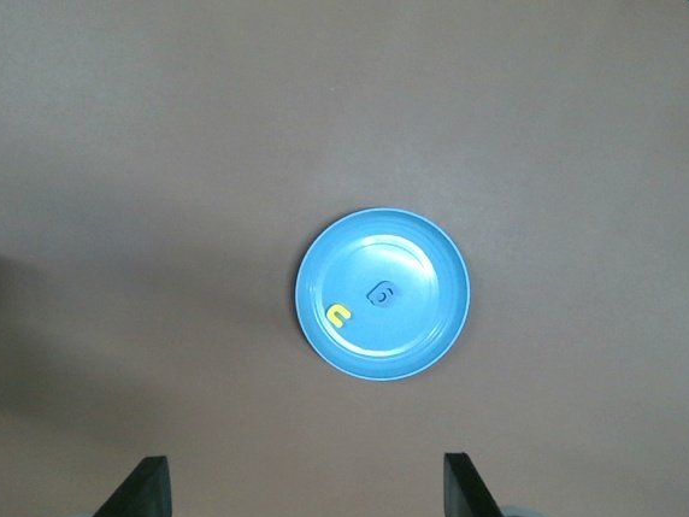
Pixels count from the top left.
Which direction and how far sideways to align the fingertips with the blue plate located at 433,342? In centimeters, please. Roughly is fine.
12 cm right
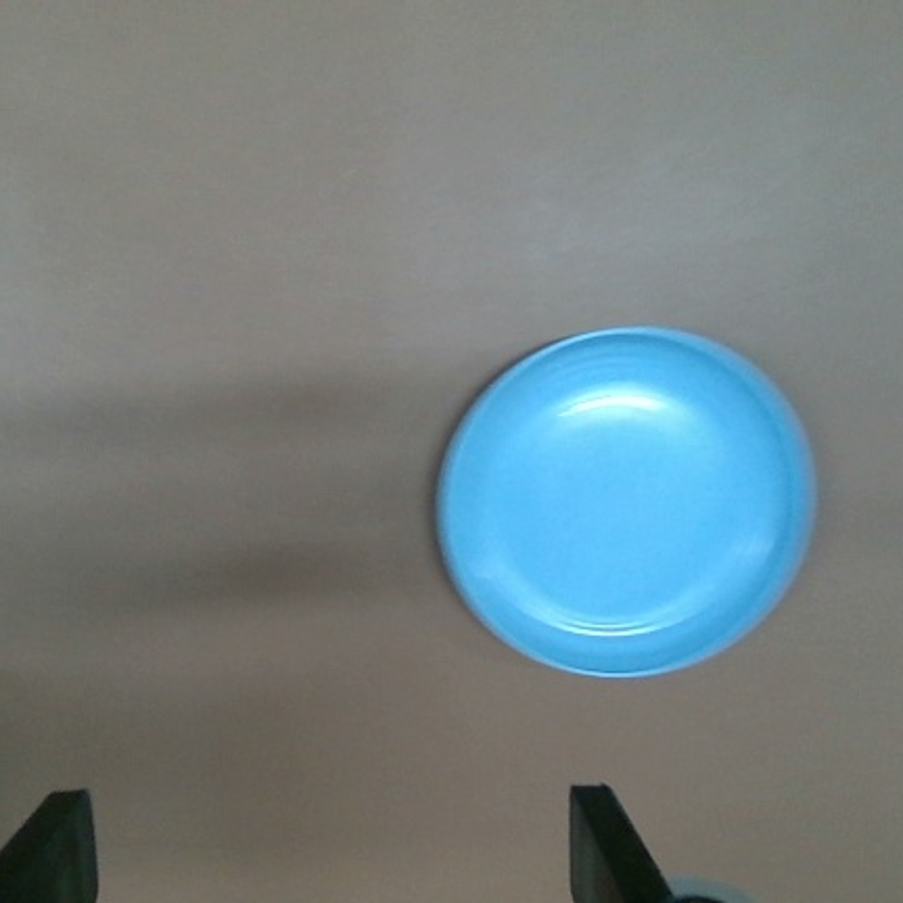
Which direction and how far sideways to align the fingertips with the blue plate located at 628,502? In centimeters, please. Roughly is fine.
15 cm right
